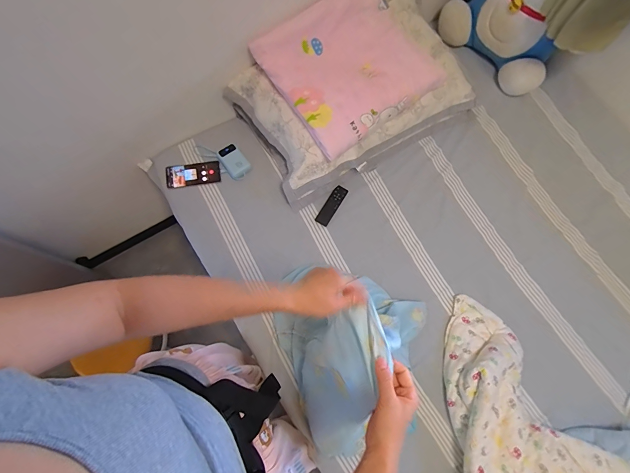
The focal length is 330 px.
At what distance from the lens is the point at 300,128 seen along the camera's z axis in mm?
915

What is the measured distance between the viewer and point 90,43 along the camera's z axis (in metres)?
0.523

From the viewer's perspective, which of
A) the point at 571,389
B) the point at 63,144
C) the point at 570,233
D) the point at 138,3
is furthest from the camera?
the point at 570,233

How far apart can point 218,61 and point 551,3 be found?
2.966 ft

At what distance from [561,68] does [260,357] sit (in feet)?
4.269

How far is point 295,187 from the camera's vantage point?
3.184 ft

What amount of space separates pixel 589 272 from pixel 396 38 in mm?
880

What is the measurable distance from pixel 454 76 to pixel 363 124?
0.340 m

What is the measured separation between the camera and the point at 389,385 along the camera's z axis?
42.5 centimetres

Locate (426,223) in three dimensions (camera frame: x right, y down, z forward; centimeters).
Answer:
(34.2, -4.0, 102.5)

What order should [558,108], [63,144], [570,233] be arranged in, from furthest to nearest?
[558,108] > [570,233] > [63,144]

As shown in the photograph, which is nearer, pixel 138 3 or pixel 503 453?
pixel 138 3

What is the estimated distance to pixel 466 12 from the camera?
111.0 centimetres

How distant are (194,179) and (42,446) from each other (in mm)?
872

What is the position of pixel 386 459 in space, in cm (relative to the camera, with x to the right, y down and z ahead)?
(8.5, 26.5, 39.7)

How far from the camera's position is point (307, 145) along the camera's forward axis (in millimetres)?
910

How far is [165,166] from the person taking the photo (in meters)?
0.994

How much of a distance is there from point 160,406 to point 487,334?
87.3 cm

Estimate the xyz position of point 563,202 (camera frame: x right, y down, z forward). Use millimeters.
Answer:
(792, -109, 1069)

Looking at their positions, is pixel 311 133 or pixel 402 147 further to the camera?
pixel 402 147

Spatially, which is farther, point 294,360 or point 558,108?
point 558,108

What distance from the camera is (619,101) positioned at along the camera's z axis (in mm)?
1038

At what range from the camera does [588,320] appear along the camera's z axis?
97.5cm
